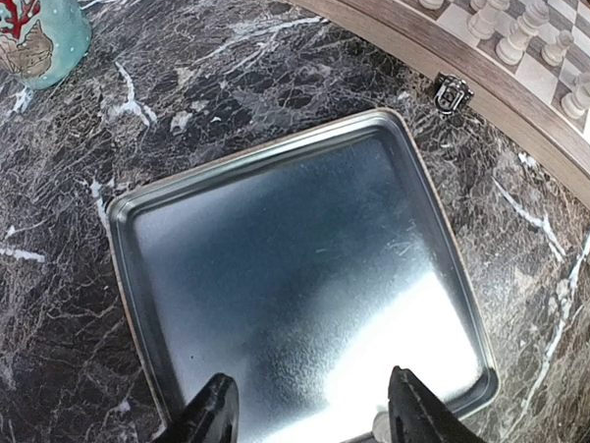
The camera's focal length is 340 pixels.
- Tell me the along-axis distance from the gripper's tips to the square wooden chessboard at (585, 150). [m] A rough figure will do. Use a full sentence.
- The forward distance from the fingertips along the gripper's axis to the square wooden chessboard at (585, 150) is 0.10 m.
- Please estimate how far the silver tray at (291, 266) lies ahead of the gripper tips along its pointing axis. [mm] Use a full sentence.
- The forward offset of the silver tray at (291, 266) from the gripper's fingertips along the approach axis is 78 mm.
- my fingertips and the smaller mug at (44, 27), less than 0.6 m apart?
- Yes.
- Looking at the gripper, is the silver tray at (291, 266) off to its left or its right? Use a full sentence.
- To center on the silver tray at (291, 266), the arm must translate left.
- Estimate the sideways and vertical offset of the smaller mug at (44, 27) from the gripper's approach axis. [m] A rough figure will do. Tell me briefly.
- You'd move 0.18 m left and 0.13 m up.
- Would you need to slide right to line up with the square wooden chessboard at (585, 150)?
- Yes.
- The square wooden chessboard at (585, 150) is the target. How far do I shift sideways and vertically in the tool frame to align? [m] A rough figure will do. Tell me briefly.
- The gripper should go 0.18 m right and 0.06 m up.
